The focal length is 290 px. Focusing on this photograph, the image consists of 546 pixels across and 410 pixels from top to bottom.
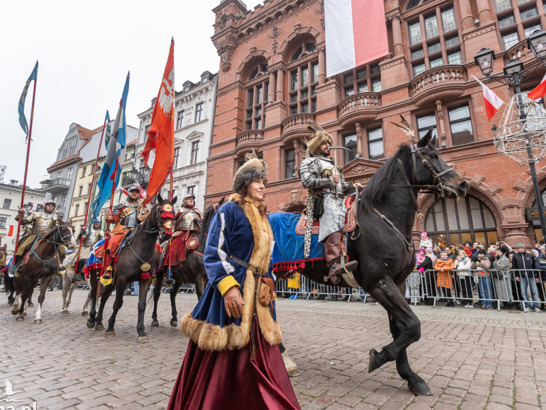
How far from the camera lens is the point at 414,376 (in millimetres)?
3077

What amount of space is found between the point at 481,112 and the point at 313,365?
572 inches

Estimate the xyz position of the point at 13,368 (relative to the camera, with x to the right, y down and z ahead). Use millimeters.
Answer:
(-3256, 2046, 3960)

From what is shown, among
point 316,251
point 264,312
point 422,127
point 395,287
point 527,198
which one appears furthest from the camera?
point 422,127

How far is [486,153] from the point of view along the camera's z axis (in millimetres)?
12652

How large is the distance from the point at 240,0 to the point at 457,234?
90.8ft

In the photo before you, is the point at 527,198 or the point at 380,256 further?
the point at 527,198

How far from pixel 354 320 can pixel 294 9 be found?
23.7 m

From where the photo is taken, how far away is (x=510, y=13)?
46.6ft

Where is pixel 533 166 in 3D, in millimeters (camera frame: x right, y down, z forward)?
(6903, -1029, 7309)

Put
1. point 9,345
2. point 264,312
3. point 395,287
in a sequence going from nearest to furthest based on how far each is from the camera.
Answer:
1. point 264,312
2. point 395,287
3. point 9,345

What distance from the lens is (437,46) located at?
16122 mm

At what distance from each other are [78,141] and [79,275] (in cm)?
4121

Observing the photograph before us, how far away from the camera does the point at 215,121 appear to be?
25592 millimetres

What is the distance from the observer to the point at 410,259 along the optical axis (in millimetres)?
3678

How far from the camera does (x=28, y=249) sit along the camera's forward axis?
27.7 ft

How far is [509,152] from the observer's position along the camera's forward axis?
11752 mm

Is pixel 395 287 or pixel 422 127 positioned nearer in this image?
pixel 395 287

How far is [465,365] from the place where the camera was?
3770mm

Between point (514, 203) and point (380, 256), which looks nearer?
point (380, 256)

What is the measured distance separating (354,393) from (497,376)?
1.84 metres

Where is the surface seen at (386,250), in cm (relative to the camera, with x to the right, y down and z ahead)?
(137, 55, 347)

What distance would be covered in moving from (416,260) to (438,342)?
6234 mm
